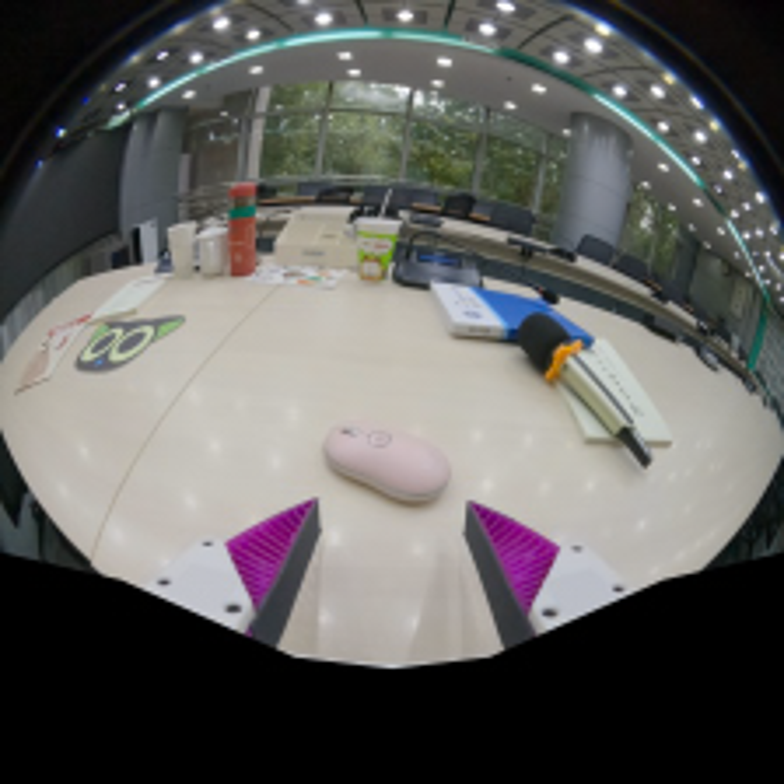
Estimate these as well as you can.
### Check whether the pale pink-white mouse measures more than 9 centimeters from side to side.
no

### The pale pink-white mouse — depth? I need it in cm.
approx. 22.9 centimeters

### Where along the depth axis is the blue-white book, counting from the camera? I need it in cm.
approx. 49.7 centimeters

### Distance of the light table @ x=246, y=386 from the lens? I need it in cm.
approx. 31.5 centimeters

